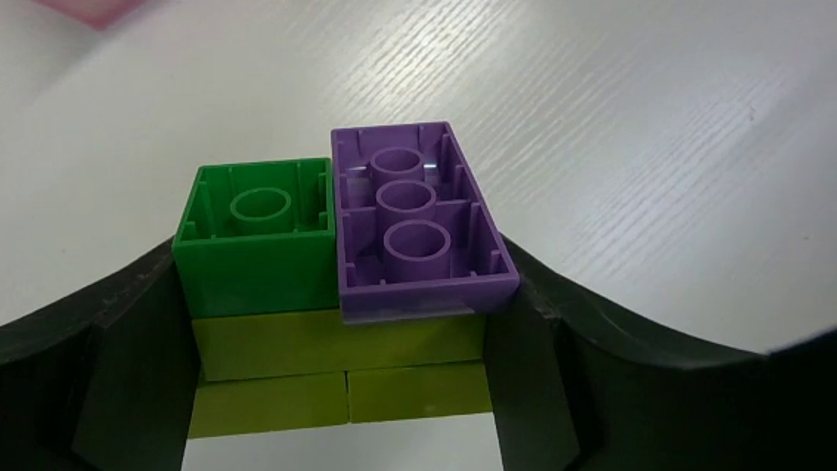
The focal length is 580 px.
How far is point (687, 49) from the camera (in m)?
0.261
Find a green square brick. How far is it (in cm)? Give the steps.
Pixel: (254, 241)
Edge pixels: (172, 244), (334, 233)
Size in the image = √((334 − 172)² + (244 − 233)²) = 162 px
Actual size ≈ 3.1 cm
Depth = focal length × actual size / size in the image = 580 × 3.1 / 162 = 11.1 cm
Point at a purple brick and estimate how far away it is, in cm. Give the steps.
Pixel: (421, 251)
Edge pixels: (336, 226), (491, 216)
Size in the image = √((491 − 336)² + (226 − 216)²) = 155 px
Actual size ≈ 3.1 cm
Depth = focal length × actual size / size in the image = 580 × 3.1 / 155 = 11.6 cm
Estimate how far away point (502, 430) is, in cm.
11.5
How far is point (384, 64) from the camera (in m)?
0.257
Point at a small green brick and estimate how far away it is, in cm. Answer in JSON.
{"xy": [445, 389], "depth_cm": 12.9}
